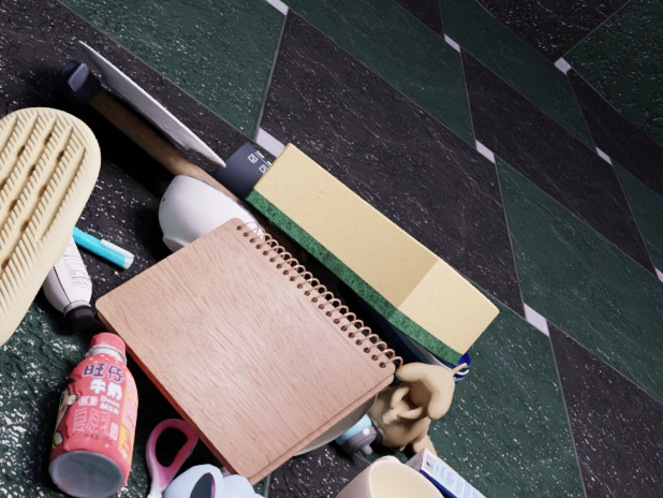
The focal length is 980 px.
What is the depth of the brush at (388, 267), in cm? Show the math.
Edge pixels: (266, 169), (476, 339)
Real span across the view ≈ 28.5 cm
Span in pixels = √((476 - 266)² + (339 - 169)²) = 270 px
Depth = focal length × real span / span in pixels = 980 × 28.5 / 270 = 103.4 cm
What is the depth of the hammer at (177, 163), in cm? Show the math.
Edge pixels: (66, 63), (298, 260)
Real span across the view ≈ 32.4 cm
Span in pixels = √((298 - 66)² + (260 - 63)²) = 304 px
Depth = focal length × real span / span in pixels = 980 × 32.4 / 304 = 104.4 cm
